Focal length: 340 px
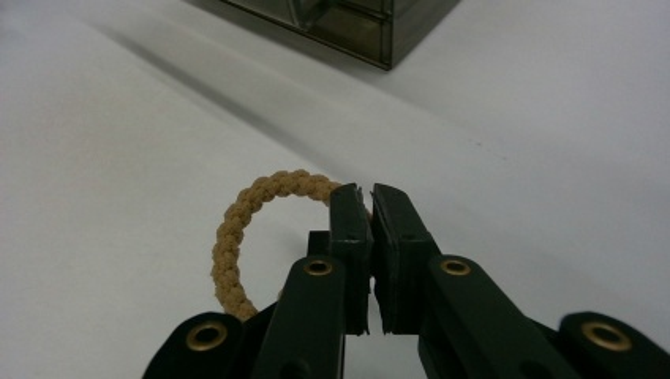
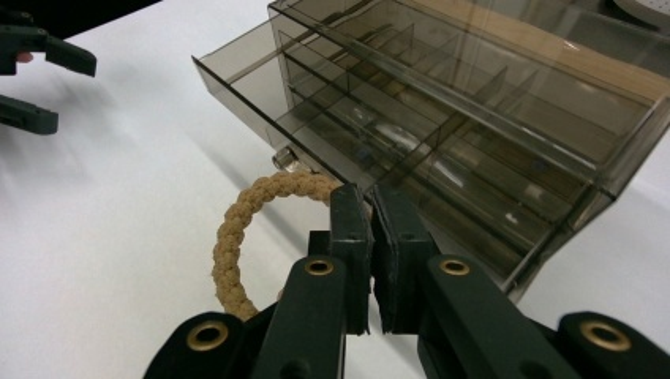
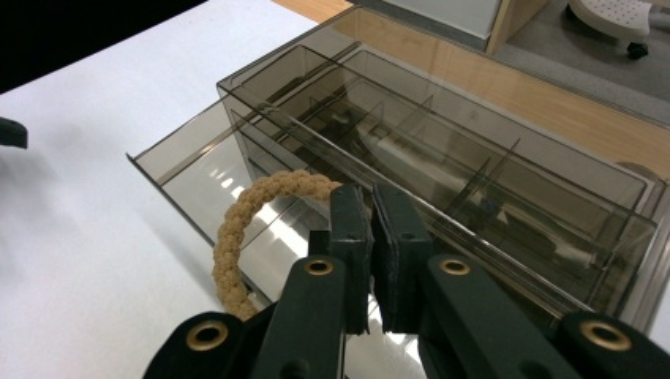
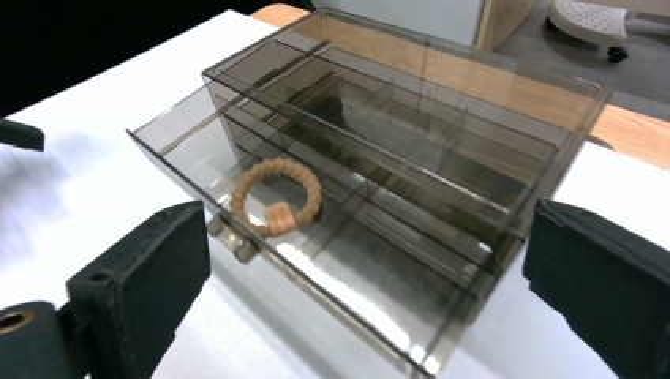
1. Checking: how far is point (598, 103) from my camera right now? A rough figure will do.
Somewhere near 19 cm.
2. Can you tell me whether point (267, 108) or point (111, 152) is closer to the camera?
That's point (267, 108).
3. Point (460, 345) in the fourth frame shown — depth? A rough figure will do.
21 cm from the camera.
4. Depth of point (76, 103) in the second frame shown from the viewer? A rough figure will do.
Close to 35 cm.
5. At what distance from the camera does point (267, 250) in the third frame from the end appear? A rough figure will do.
About 25 cm from the camera.
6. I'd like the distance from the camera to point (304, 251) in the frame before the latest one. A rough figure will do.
Looks like 25 cm.
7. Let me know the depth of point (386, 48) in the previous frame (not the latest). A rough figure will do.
Estimated at 27 cm.
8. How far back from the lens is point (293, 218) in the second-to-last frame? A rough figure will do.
Around 27 cm.
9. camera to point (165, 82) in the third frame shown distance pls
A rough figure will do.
It's 38 cm away.
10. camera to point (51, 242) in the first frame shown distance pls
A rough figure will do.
It's roughly 18 cm from the lens.
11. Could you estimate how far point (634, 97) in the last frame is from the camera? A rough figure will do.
About 124 cm from the camera.
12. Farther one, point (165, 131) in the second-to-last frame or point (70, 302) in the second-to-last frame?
The more distant is point (165, 131) in the second-to-last frame.
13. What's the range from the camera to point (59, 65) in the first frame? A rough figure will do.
27 cm or so.
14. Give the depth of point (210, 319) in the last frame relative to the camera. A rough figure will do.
Estimated at 24 cm.
